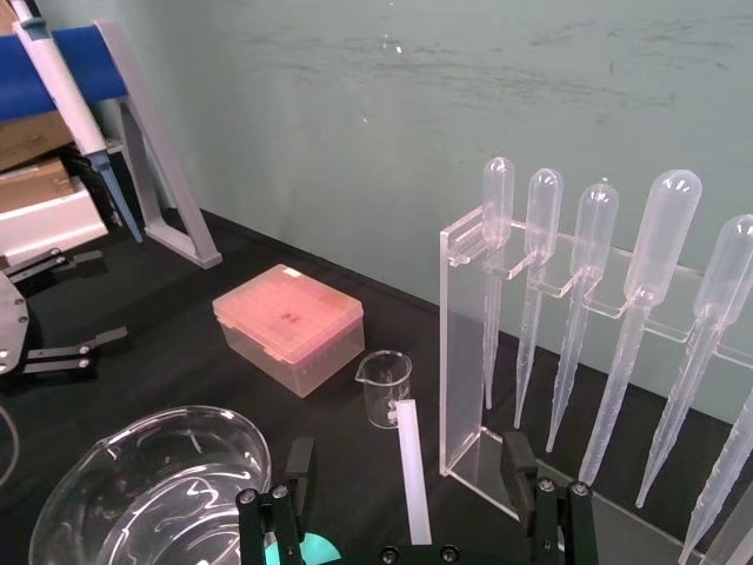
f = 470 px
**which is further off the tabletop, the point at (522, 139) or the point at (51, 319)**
The one that's higher is the point at (522, 139).

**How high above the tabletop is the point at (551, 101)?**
The point at (551, 101) is 0.14m above the tabletop.

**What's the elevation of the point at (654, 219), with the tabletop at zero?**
The point at (654, 219) is 0.22m above the tabletop.

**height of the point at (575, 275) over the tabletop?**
Measured up from the tabletop, the point at (575, 275) is at 0.18m.

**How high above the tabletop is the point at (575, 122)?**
Relative to the tabletop, the height of the point at (575, 122) is 0.12m.

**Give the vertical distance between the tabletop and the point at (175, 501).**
Relative to the tabletop, the height of the point at (175, 501) is 0.08m.

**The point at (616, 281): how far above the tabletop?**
Relative to the tabletop, the height of the point at (616, 281) is 0.18m.

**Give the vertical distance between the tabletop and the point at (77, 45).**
The point at (77, 45) is 0.25m above the tabletop.

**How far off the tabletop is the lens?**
The camera is 0.29m above the tabletop.

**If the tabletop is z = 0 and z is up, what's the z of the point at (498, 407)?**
Relative to the tabletop, the height of the point at (498, 407) is 0.00m.

